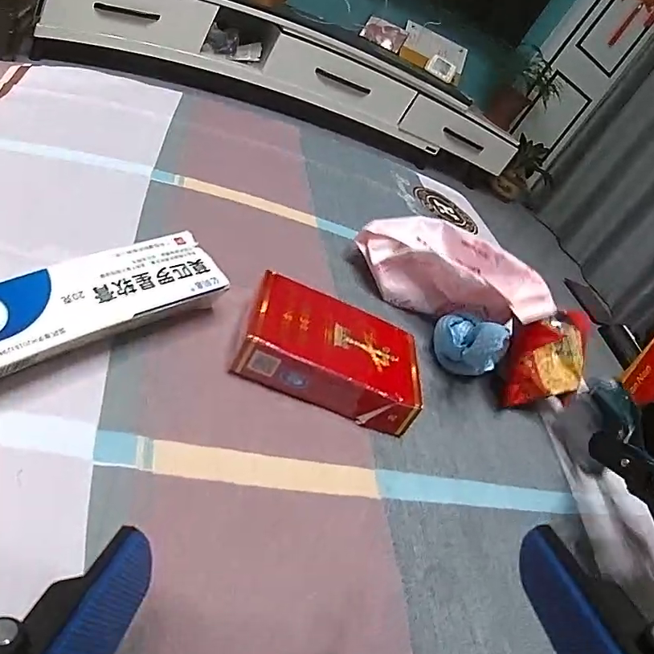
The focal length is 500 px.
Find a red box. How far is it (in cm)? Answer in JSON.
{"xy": [326, 354], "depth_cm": 22.3}
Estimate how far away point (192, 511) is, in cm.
17.1
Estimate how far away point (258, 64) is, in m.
1.474
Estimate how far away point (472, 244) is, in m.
0.302
